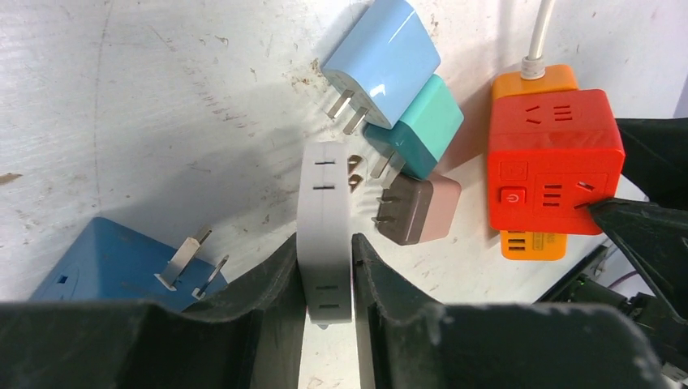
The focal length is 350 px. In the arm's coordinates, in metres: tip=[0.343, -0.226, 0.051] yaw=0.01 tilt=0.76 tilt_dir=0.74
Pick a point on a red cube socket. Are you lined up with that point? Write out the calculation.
Red cube socket: at (555, 149)
Going straight down, the gripper lands at: (284, 203)
Gap right in the picture ≈ 0.109 m
Gap up in the picture ≈ 0.030 m
Picture right, in the arm's axes = (cos(yaw), sin(yaw)) = (cos(0.01), sin(0.01)) = (1.000, 0.010)
Picture up, in the arm's axes = (-sin(yaw), cos(yaw)) = (-0.010, 1.000)
Move = gap right * picture right + gap up * picture up = 0.109 * (1.000, 0.010) + 0.030 * (-0.010, 1.000) = (0.109, 0.031) m
Goal = tip + move = (0.343, -0.226) + (0.109, 0.031) = (0.452, -0.195) m
Length of the move = sqrt(0.109^2 + 0.031^2) = 0.113 m
Lined up (within 0.02 m)? 0.113 >= 0.02, so no
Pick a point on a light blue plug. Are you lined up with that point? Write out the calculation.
Light blue plug: at (383, 62)
Going straight down, the gripper lands at: (284, 203)
Gap right in the picture ≈ 0.038 m
Gap up in the picture ≈ 0.069 m
Picture right, in the arm's axes = (cos(yaw), sin(yaw)) = (cos(0.01), sin(0.01)) = (1.000, 0.010)
Picture up, in the arm's axes = (-sin(yaw), cos(yaw)) = (-0.010, 1.000)
Move = gap right * picture right + gap up * picture up = 0.038 * (1.000, 0.010) + 0.069 * (-0.010, 1.000) = (0.037, 0.069) m
Goal = tip + move = (0.343, -0.226) + (0.037, 0.069) = (0.380, -0.157) m
Length of the move = sqrt(0.037^2 + 0.069^2) = 0.078 m
Lined up (within 0.02 m)? 0.078 >= 0.02, so no
